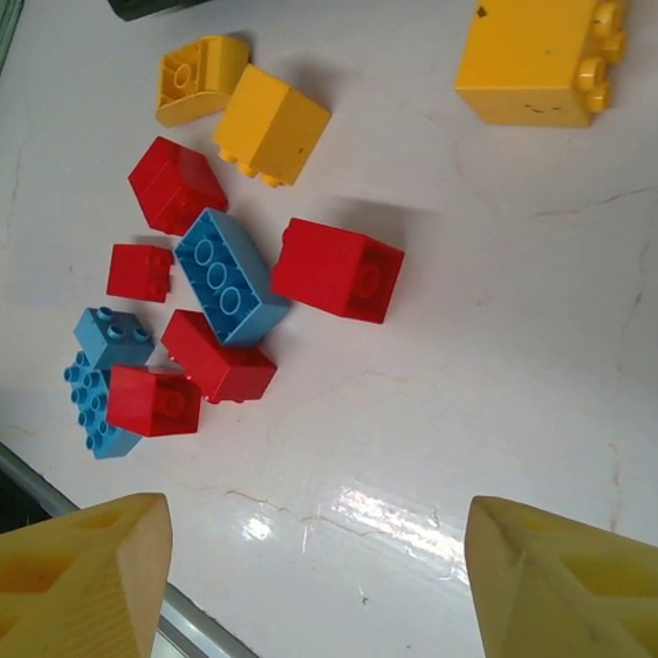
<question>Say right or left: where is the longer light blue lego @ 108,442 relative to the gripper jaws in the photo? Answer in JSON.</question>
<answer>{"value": "left"}</answer>
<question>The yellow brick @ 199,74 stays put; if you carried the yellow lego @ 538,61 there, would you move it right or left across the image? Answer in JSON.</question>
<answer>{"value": "left"}</answer>
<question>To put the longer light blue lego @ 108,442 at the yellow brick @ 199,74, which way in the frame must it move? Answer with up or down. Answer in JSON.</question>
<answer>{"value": "up"}</answer>
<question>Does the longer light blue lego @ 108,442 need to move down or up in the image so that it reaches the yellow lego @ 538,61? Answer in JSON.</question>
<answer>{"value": "up"}</answer>
